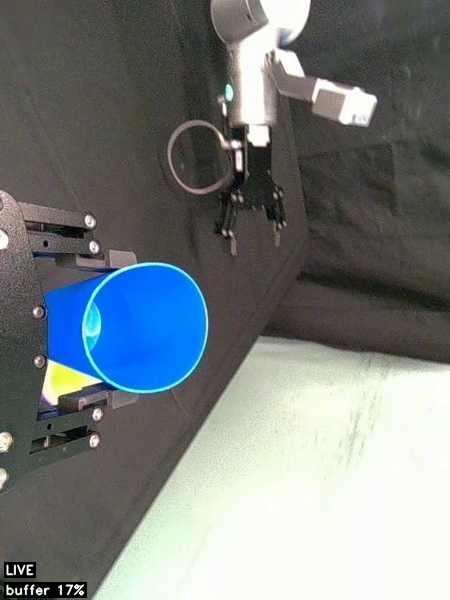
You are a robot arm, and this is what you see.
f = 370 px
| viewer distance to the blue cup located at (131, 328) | 21.5 cm |
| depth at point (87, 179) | 37.8 cm |
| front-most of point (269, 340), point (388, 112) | Point (388, 112) |
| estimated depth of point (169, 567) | 66.1 cm |
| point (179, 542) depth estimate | 69.4 cm |
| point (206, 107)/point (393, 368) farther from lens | Point (393, 368) |
